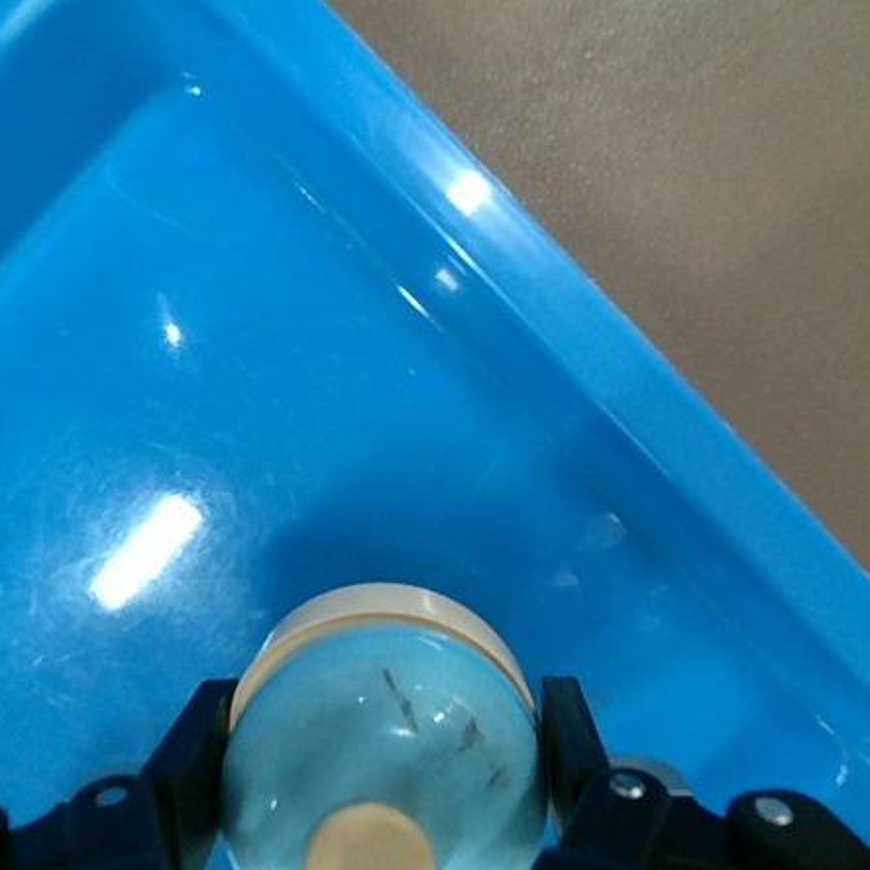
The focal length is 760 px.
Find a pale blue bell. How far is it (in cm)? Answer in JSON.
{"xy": [391, 735], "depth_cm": 12.0}
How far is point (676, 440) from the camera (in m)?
0.138
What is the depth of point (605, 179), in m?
0.163
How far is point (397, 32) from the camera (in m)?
0.161
